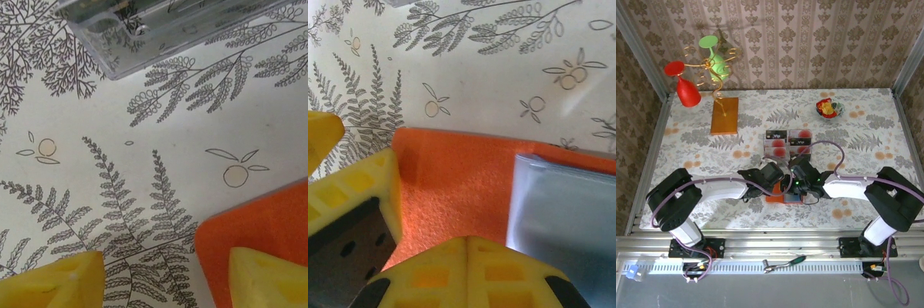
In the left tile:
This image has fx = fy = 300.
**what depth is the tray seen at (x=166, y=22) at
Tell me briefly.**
Seen from the camera, the tray seen at (x=166, y=22) lies at a depth of 11.6cm.

